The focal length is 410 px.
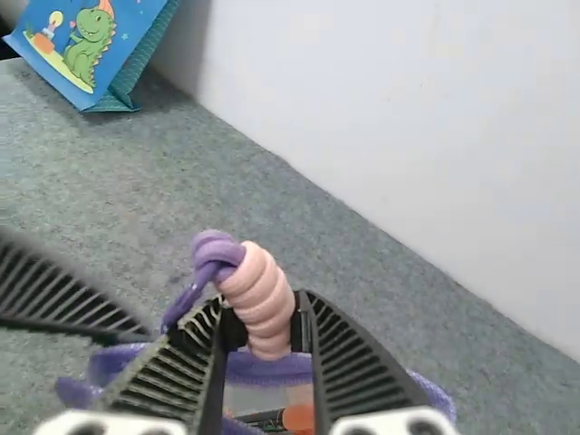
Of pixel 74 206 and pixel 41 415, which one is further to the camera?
pixel 74 206

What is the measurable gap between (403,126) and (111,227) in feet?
1.087

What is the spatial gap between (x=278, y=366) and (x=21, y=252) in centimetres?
7.9

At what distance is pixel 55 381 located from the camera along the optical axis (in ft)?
1.005

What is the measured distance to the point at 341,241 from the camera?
0.493 meters

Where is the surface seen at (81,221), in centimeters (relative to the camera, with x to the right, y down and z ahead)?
(-22.0, 0.4, 41.5)

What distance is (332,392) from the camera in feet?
0.273

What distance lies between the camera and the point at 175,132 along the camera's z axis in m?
0.560

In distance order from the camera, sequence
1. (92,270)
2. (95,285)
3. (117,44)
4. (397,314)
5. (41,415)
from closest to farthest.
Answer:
(95,285) < (41,415) < (92,270) < (397,314) < (117,44)

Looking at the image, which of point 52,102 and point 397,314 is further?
point 52,102

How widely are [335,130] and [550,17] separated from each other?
0.244m

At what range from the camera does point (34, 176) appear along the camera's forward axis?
443 mm

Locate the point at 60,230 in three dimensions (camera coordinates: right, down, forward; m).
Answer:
(-0.233, 0.012, 0.402)

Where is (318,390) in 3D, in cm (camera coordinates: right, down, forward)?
(0.4, 3.6, 8.5)

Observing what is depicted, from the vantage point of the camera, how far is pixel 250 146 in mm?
582

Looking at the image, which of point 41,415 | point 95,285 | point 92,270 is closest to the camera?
point 95,285

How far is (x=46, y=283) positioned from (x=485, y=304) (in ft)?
1.559

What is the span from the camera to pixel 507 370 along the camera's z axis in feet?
1.384

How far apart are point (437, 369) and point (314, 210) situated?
8.99 inches

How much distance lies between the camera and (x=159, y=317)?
363 millimetres

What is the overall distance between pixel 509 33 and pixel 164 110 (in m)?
0.443

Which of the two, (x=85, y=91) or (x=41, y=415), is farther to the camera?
(x=85, y=91)

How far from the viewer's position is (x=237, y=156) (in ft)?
1.830
